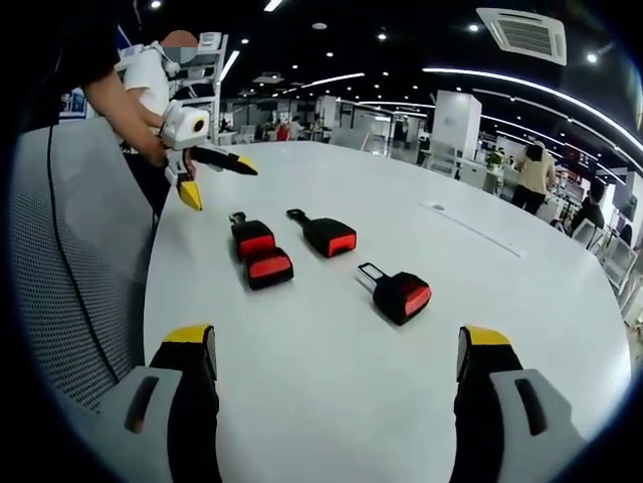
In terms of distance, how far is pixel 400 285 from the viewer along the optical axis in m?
0.21

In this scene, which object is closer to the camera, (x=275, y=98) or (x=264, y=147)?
(x=264, y=147)

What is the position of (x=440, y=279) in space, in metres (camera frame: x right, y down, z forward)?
(0.165, 0.058, 0.281)

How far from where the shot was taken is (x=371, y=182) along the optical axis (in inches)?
28.50

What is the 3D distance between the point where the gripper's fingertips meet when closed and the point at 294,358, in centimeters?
6.6

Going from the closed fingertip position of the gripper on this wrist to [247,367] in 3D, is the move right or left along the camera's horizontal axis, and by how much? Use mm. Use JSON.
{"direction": "left", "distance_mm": 73}

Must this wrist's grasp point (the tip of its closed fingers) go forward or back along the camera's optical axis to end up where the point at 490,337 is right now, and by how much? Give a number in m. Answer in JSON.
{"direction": "back", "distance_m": 0.055}

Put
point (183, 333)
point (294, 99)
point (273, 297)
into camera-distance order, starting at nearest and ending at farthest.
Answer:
point (183, 333)
point (273, 297)
point (294, 99)

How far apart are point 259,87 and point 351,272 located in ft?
24.89

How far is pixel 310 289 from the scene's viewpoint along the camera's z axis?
24.7 cm

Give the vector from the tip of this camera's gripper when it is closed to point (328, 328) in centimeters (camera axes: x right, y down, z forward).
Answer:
(-0.5, 2.6, 7.3)

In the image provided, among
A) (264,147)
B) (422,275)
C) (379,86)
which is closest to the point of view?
(422,275)

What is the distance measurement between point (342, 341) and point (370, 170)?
85.4 centimetres

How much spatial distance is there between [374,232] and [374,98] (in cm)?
741.7

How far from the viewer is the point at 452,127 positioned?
4.10m

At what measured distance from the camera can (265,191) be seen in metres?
0.55

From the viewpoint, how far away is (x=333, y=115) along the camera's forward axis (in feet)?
19.57

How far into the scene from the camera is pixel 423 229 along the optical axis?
43.0cm

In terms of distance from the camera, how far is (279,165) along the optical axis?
0.85 metres

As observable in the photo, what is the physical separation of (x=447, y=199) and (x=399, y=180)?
22.1cm

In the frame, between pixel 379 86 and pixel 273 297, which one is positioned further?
pixel 379 86

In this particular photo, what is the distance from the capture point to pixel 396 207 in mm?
530

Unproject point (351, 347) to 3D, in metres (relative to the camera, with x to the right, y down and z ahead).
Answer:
(0.021, 0.100, 0.180)

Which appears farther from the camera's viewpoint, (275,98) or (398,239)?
(275,98)

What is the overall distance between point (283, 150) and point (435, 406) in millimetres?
1342

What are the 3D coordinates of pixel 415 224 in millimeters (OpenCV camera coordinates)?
(194, -34, 450)

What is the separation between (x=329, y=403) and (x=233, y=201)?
47.2 centimetres
